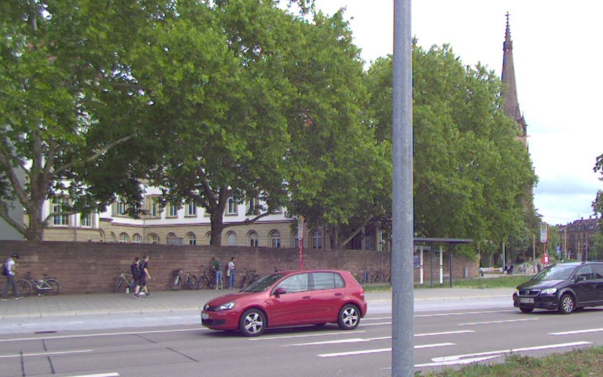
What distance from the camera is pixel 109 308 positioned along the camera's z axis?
18004mm

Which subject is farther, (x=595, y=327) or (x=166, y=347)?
(x=595, y=327)

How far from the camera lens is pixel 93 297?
66.2ft

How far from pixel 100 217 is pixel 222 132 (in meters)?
42.7

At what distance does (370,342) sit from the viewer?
10083 mm

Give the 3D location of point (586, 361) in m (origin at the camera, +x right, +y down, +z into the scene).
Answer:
(3.70, 2.13, 6.87)

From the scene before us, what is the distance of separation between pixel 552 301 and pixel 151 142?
19.0 m

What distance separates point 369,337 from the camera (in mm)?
10905

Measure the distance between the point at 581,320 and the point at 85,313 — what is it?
46.3ft

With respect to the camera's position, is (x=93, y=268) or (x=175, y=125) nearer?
(x=175, y=125)

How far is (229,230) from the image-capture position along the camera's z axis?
6559 centimetres

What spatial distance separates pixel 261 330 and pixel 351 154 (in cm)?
1652

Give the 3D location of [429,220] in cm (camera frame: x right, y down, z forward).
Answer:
(1102, 262, 4706)

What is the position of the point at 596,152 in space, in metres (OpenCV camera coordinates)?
(24.51, -2.85, 45.80)

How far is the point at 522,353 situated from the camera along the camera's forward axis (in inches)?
289

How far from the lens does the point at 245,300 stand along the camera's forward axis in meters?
12.8

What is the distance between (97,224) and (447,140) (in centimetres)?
3529

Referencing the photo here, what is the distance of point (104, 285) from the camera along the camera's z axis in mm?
24886

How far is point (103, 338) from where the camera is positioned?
11558 millimetres

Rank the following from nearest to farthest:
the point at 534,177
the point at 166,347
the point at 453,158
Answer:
the point at 166,347 → the point at 453,158 → the point at 534,177

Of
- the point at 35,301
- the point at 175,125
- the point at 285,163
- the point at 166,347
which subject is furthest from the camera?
the point at 285,163

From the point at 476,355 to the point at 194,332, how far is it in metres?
6.72

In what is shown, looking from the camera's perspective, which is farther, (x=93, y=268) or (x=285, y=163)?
(x=285, y=163)
